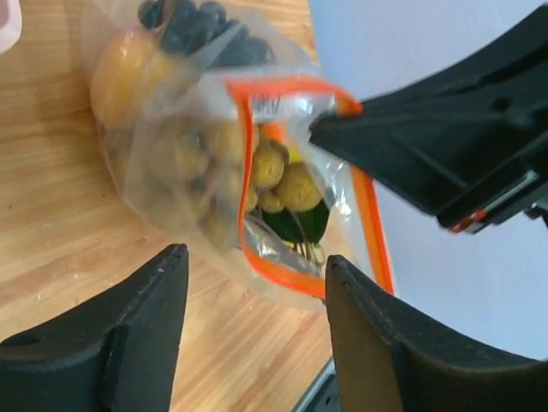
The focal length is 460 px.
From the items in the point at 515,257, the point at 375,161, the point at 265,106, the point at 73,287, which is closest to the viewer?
the point at 265,106

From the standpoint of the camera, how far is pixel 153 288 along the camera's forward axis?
10.5cm

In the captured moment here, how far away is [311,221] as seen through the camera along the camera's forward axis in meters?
0.254

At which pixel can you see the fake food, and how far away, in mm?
[274,169], 236 mm

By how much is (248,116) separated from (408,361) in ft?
0.455

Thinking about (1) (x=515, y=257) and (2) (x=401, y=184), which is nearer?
(2) (x=401, y=184)

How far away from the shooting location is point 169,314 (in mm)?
119

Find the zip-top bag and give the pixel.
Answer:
(167, 138)

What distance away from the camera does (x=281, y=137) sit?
0.722 feet

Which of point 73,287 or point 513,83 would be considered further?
point 73,287

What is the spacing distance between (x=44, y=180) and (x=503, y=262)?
0.661 metres

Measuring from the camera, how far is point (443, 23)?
65.7cm

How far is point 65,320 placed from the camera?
0.085 metres

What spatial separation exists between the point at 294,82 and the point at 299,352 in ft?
1.436

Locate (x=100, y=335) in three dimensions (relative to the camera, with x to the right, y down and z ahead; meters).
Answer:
(-0.029, 0.022, 0.076)

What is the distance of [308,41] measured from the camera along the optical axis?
0.662 meters

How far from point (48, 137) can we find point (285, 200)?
0.554 ft

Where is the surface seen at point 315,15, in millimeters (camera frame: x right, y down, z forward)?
(66, -306, 739)

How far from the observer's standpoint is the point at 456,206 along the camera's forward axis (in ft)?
0.765
